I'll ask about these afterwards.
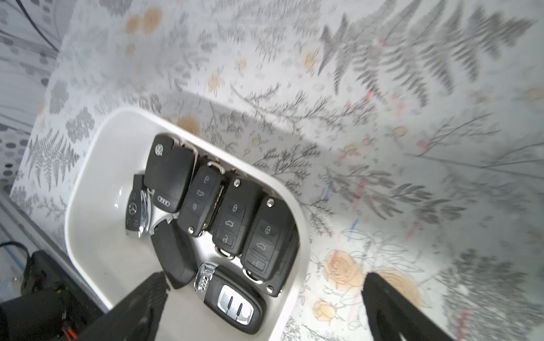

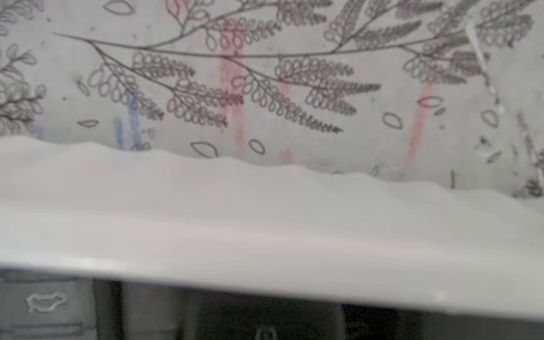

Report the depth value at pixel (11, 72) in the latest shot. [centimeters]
Close to 9.8 cm.
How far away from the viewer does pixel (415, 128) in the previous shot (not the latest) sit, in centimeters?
About 17.9 cm from the camera.
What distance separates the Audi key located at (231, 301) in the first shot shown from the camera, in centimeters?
19.9 cm or so.
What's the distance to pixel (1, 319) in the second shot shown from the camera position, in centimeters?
Its depth is about 9.3 cm.
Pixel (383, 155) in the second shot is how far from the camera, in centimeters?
10.7 cm, roughly.
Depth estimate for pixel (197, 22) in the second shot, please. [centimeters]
About 9.6 cm.
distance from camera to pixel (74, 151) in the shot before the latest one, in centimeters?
32.3 cm.
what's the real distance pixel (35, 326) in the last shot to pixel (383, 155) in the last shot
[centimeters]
Somewhere around 9.1 cm.
